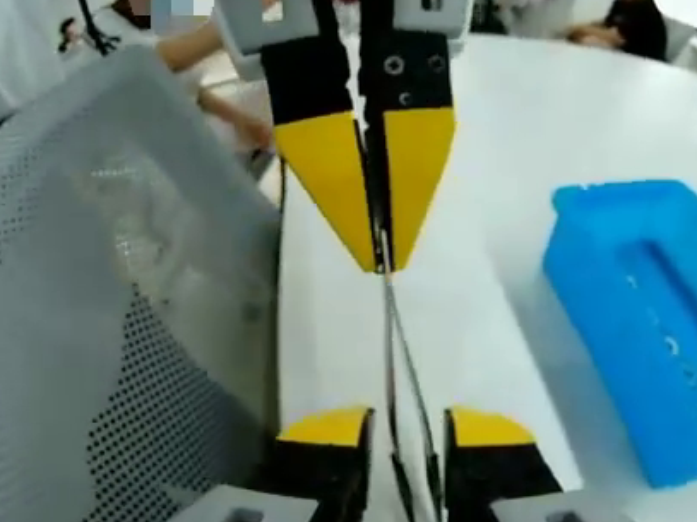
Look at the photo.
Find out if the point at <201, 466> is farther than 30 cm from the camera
no

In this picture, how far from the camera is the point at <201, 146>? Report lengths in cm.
Approximately 20.1 cm.

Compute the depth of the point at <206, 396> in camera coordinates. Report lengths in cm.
The camera is 18.0 cm from the point at <206, 396>.

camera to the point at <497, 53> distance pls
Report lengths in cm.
It's roughly 51.0 cm from the lens.

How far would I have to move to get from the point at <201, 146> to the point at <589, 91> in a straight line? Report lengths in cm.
Roughly 50.5 cm in a straight line.

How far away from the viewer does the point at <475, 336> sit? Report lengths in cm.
Around 17.4 cm.

